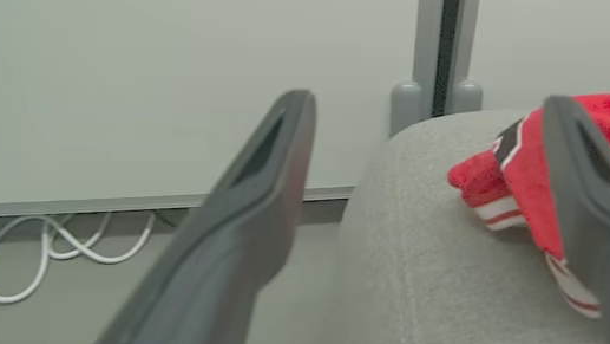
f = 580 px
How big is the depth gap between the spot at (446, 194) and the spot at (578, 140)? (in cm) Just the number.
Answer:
28.8
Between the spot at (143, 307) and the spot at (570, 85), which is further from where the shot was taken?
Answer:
spot at (570, 85)
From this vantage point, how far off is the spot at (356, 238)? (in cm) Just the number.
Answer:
41.8
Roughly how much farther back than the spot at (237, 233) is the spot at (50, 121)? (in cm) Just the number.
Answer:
67.3
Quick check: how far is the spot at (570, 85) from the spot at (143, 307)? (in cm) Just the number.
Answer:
75.9
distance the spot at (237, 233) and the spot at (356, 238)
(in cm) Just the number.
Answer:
34.1
